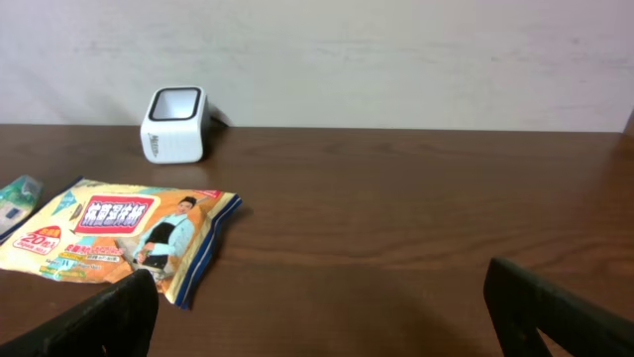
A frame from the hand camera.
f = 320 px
Does the white barcode scanner have to move farther from or closer to the camera to get to the printed snack pouch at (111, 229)? Closer
If the robot picked up the printed snack pouch, which way would it have to carry it in the image to reach the white barcode scanner, down or up? Up
In this wrist camera shot, should the printed snack pouch be moved to the right or to the left to line up with the gripper? Right
